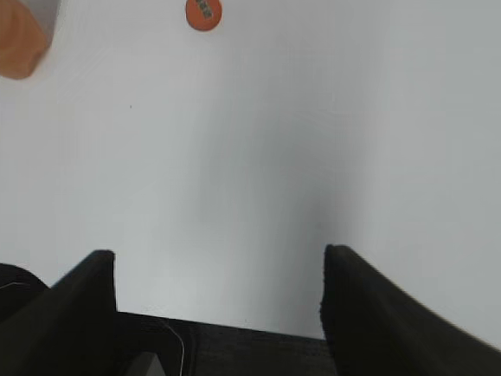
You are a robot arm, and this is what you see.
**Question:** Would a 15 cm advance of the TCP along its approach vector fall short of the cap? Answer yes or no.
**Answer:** Yes

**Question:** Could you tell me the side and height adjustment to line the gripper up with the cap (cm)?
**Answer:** It needs 0.9 cm left and 6.2 cm up.

